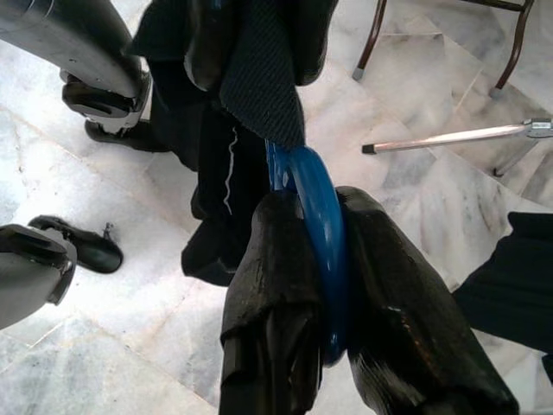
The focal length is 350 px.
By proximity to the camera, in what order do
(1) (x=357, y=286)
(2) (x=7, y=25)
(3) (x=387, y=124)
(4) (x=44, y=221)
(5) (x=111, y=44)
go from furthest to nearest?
(3) (x=387, y=124)
(4) (x=44, y=221)
(5) (x=111, y=44)
(2) (x=7, y=25)
(1) (x=357, y=286)

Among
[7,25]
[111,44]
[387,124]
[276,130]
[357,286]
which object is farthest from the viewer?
[387,124]

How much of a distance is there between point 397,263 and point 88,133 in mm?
794

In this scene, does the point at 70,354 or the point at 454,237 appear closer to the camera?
the point at 70,354

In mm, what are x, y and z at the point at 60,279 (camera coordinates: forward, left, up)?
(416, 262, -91)

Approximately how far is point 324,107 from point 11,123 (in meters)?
0.697

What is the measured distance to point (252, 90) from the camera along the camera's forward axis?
10.3cm

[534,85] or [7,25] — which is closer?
[7,25]

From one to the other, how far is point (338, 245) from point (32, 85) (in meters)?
0.871

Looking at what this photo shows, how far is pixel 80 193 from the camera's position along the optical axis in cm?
72.5

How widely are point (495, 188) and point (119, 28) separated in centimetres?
105.5

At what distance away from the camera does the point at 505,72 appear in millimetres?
978

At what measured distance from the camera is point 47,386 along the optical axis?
688 millimetres

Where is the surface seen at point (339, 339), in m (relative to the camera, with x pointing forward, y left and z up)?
(0.062, -0.011, -0.024)

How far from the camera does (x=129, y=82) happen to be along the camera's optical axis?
39.7 centimetres

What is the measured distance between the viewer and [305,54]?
0.107 meters

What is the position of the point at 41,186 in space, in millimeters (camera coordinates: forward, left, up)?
(708, 483, 36)

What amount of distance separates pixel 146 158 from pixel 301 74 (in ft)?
2.366

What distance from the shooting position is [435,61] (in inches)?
38.89

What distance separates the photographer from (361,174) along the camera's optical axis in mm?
917

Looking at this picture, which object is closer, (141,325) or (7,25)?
(7,25)

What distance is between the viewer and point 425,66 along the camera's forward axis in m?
0.979

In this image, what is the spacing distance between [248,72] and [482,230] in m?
1.086
